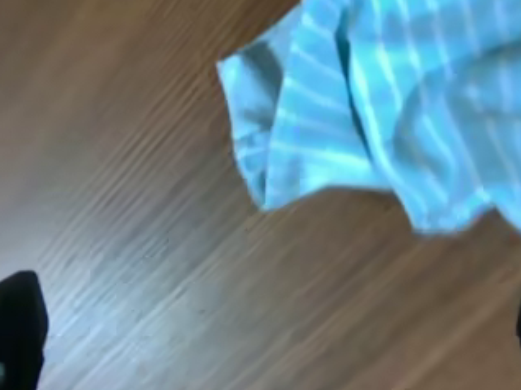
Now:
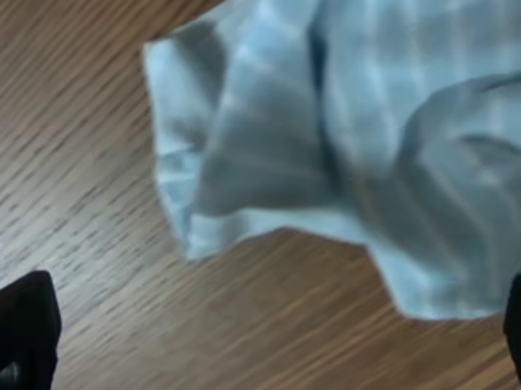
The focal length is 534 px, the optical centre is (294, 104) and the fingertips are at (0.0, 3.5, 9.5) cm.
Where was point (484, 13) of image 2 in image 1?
[453, 9]
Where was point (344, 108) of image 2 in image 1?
[365, 88]
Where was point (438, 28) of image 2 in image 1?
[424, 23]
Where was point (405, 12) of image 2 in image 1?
[401, 14]
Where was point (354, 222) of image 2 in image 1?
[379, 171]
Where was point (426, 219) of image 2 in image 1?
[426, 162]
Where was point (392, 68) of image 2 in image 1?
[396, 54]
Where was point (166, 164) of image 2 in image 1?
[241, 144]
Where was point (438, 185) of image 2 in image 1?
[436, 137]
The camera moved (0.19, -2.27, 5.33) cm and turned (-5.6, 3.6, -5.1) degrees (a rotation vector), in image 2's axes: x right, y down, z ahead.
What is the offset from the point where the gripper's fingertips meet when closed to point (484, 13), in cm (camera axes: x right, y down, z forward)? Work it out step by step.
Same point in image 1: (453, 9)
Lens distortion: small
With the camera's turn undone = (453, 9) rotated by (5.6, -3.6, 5.1) degrees = (430, -31)
Disparity in x = 430 - 484 = -54 px
Pixels from centre = 430 - 294 = 136 px
Depth = (focal length * move right - pixels from centre * move ahead) / disparity = (534 * 0.19 - 136 * 5.33) / (-54) = (101.46 - 724.88) / (-54) = -623.42 / (-54) = 11.5 cm
Right of the camera = (x - centre x) * depth / focal length = (484 - 294) * 11.5 / 534 = 4.1 cm
Down from the camera = (y - centre y) * depth / focal length = (13 - 104) * 11.5 / 534 = -2.0 cm
From the fingertips = (right, down, depth) - fingertips = (4.1, -2.0, 11.5) - (0.0, 3.5, 9.5) = (4.1, -5.5, 2.0) cm
Between the fingers? no
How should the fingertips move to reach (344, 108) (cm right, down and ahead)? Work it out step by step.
Same point in image 1: (365, 88)
Lens distortion: small
With the camera's turn undone = (365, 88) rotated by (5.6, -3.6, 5.1) degrees = (335, 41)
Disparity in y = 41 - 108 = -67 px
Pixels from centre = 41 - 104 = -63 px
Depth = (focal length * move down - pixels from centre * move ahead) / disparity = (534 * (-2.27) - (-63) * 5.33) / (-67) = (-1212.18 - (-335.79)) / (-67) = -876.39 / (-67) = 13.1 cm
Right of the camera = (x - centre x) * depth / focal length = (344 - 294) * 13.1 / 534 = 1.2 cm
Down from the camera = (y - centre y) * depth / focal length = (108 - 104) * 13.1 / 534 = 0.1 cm
From the fingertips = (right, down, depth) - fingertips = (1.2, 0.1, 13.1) - (0.0, 3.5, 9.5) = (1.2, -3.4, 3.6) cm
Between the fingers? no
